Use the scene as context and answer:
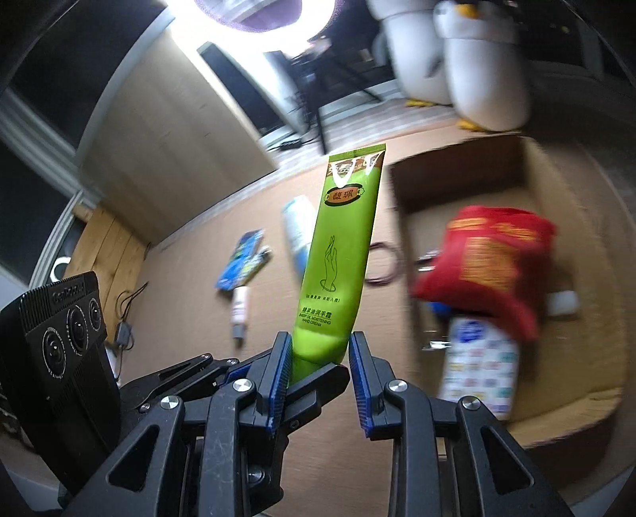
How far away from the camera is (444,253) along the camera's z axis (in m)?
0.170

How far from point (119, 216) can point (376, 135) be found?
0.823 m

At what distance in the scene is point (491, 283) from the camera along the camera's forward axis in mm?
136

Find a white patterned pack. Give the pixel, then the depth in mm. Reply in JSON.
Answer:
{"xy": [481, 366], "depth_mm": 135}

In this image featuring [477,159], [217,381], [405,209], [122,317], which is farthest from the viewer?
[122,317]

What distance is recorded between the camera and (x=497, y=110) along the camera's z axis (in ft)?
0.644

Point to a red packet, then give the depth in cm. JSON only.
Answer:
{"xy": [497, 263], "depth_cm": 13.8}

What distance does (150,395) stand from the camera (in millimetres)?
94

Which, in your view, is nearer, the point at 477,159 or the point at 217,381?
the point at 217,381

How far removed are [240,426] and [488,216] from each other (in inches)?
8.48

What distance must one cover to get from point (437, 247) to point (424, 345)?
0.097m

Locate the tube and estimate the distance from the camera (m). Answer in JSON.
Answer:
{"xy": [338, 259], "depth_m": 0.106}

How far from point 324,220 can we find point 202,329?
1.110 feet

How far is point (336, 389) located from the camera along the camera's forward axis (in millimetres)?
103

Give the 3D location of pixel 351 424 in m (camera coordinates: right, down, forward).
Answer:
(0.029, 0.136, 0.197)

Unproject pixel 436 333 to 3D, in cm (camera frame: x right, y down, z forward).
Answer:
(10.1, 5.0, 19.3)

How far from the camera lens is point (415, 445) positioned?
4.9 cm

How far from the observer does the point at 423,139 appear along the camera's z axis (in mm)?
302

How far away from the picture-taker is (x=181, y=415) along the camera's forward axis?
58 millimetres

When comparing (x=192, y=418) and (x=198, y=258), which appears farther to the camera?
(x=198, y=258)
